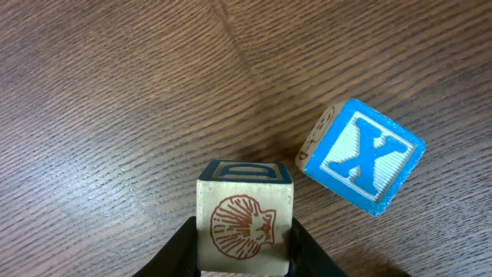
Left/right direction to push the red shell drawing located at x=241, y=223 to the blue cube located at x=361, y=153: right.
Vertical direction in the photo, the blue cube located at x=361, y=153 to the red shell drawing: down.
